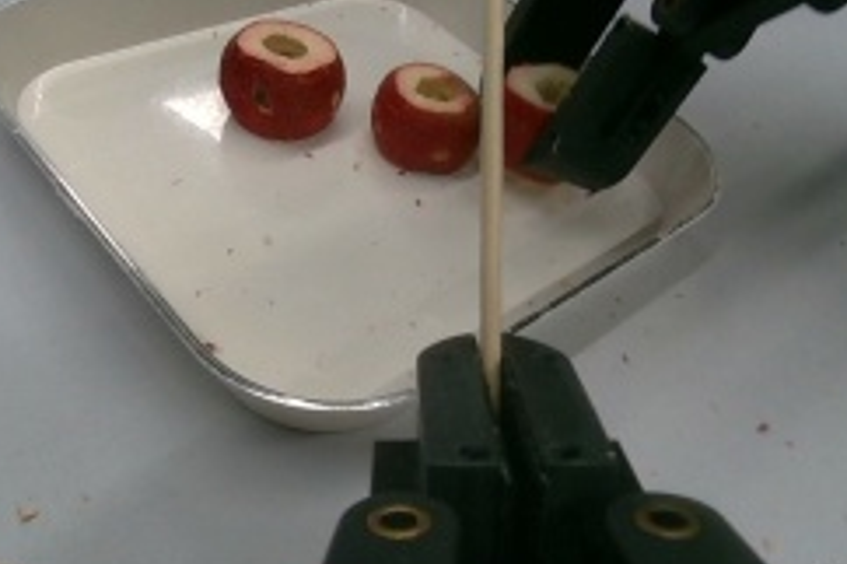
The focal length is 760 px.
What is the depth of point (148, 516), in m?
0.132
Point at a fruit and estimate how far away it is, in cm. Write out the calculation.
Position in the image: (278, 57)
Endpoints: (222, 78), (344, 78)
Apparent size = 344 - 222 = 122 px
True size ≈ 3.0 cm
Distance = focal length × true size / apparent size = 760 × 3.0 / 122 = 18.7 cm
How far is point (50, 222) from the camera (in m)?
0.171
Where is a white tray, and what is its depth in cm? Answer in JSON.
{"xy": [295, 250], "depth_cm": 17.5}
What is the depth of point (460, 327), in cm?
16.9
